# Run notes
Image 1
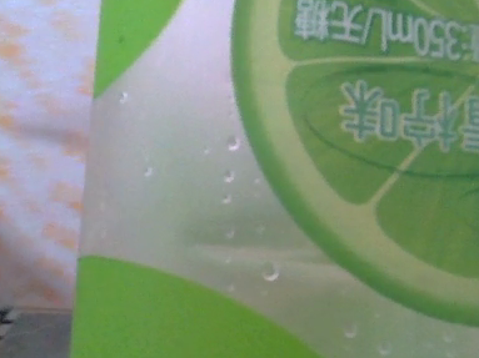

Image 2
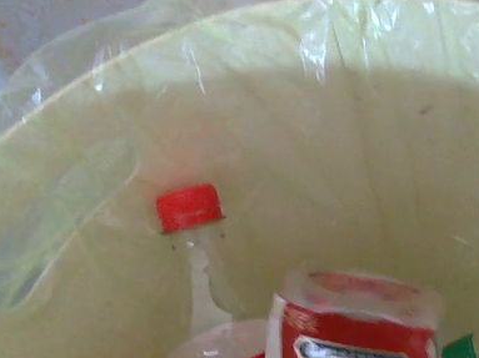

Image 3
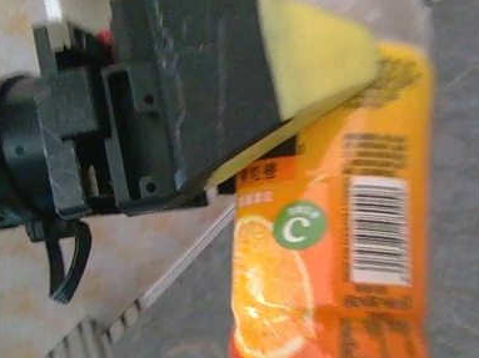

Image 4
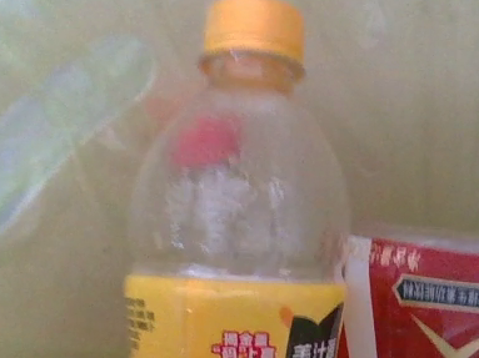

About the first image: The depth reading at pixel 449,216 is 5.2 cm.
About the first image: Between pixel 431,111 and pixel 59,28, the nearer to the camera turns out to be pixel 431,111.
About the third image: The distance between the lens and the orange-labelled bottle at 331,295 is 14.1 cm.
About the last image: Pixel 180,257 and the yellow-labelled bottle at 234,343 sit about 2.6 cm from each other.
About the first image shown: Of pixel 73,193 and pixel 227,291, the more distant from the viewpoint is pixel 73,193.
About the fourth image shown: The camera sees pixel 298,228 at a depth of 12.3 cm.
